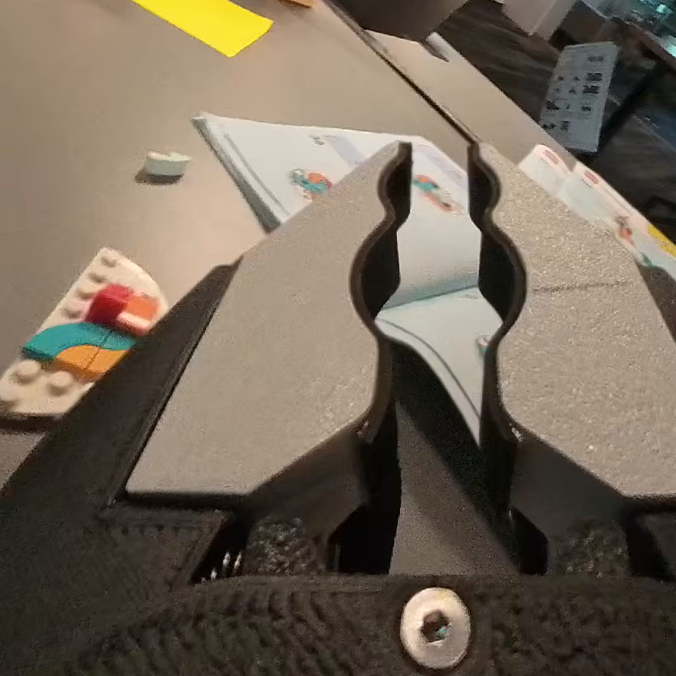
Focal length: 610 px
Between the point at column 380, row 25 and the point at column 449, row 247, the more distant from the lens is the point at column 380, row 25.
The depth of the point at column 489, row 264 is 4.0 in.
The distance between the lens and the point at column 144, row 55 is 12.1 in.
Measured point to point, the point at column 489, row 264 and the point at column 331, row 461 are 1.8 in apart.
distance from the point at column 191, row 16 to the point at column 379, row 133 is roughly 5.2 in
The point at column 379, row 133 has a depth from the camera of 14.5 in.
Measured from the camera, the closer of the point at column 191, row 16 and the point at column 331, row 461 is the point at column 331, row 461.
